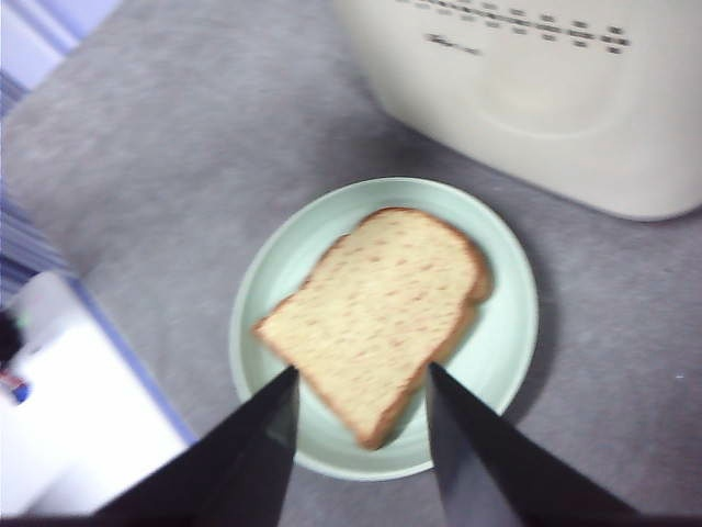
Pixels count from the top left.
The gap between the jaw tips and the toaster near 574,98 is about 17.8 centimeters.
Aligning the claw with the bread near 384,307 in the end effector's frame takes 1.5 centimeters right and 6.8 centimeters down.
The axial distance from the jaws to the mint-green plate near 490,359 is 15.2 centimeters.
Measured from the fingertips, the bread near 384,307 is 18.9 centimeters away.
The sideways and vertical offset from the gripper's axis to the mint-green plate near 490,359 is 7.8 centimeters right and 9.0 centimeters down.
